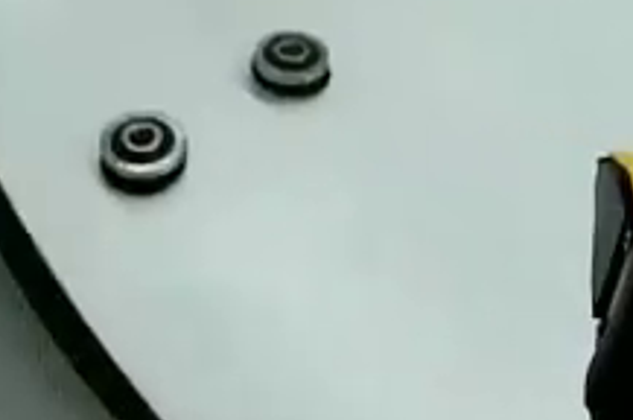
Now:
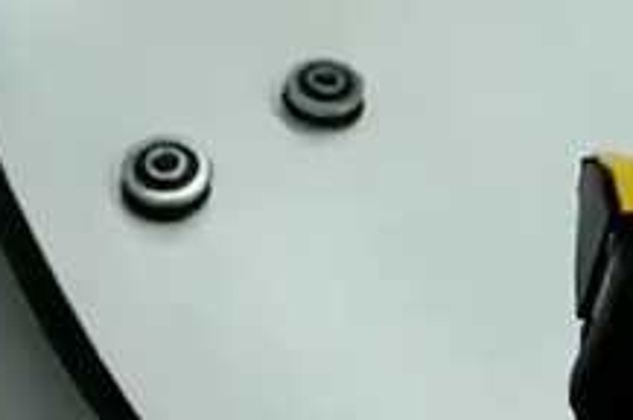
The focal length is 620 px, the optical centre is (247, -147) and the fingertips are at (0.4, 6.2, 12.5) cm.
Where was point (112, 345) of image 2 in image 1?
[100, 316]
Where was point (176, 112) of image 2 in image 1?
[148, 88]
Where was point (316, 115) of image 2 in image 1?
[284, 84]
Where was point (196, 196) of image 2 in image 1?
[173, 169]
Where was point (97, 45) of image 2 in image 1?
[69, 30]
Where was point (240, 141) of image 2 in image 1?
[212, 113]
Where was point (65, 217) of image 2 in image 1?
[45, 191]
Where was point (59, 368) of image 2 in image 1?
[48, 338]
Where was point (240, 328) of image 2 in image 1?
[222, 292]
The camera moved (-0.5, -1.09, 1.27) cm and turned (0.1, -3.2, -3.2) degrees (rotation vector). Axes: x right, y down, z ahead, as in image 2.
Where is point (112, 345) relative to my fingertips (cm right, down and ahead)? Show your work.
Same point in image 1: (100, 316)
Lens distortion: too large to triangulate
Depth ≈ 18.3 cm
Right of the camera ≈ -5.3 cm
Down from the camera ≈ 19.4 cm
Offset = (right, down, depth) - fingertips = (-5.3, 19.4, 18.3) - (0.4, 6.2, 12.5) = (-5.7, 13.2, 5.8) cm
Between the fingers? no
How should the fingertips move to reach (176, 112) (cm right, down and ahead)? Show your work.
Same point in image 1: (148, 88)
Lens distortion: too large to triangulate
Depth ≈ 31.2 cm
Right of the camera ≈ -3.8 cm
Down from the camera ≈ 13.9 cm
Offset = (right, down, depth) - fingertips = (-3.8, 13.9, 31.2) - (0.4, 6.2, 12.5) = (-4.2, 7.7, 18.7) cm
Between the fingers? no
